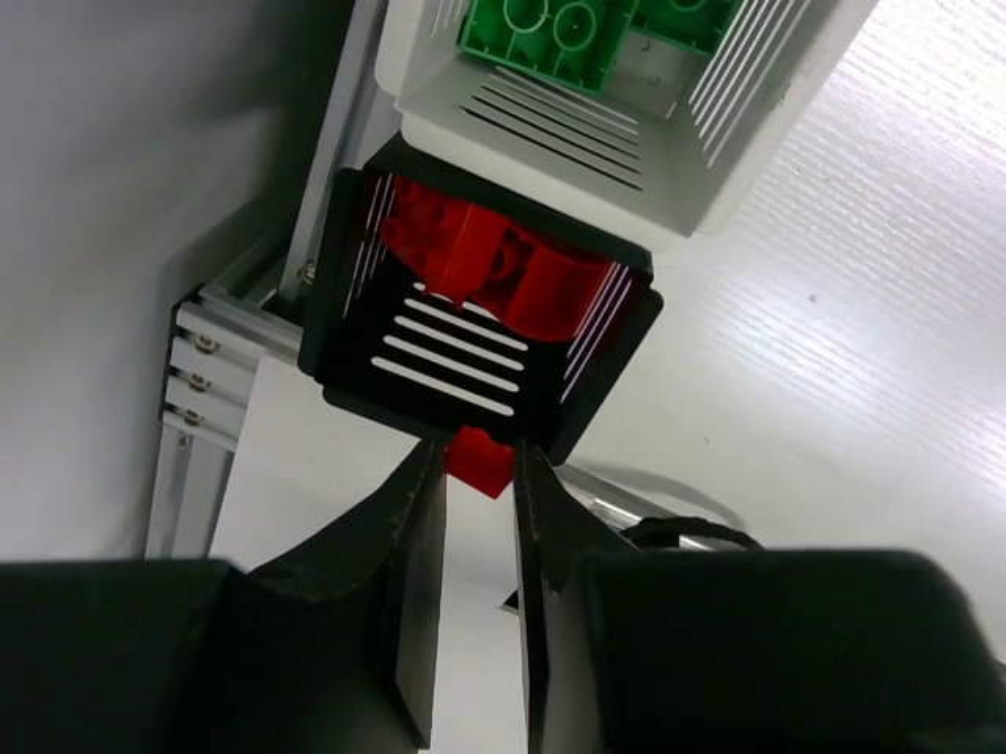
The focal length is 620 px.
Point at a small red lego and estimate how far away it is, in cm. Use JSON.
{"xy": [475, 468], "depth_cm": 14.1}
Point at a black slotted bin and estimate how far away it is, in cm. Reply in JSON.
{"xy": [458, 369], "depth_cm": 21.4}
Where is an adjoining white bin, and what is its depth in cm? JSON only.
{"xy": [550, 124], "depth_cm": 16.4}
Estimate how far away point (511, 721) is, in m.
0.519
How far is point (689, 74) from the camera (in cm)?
20.9
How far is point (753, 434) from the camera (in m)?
0.304
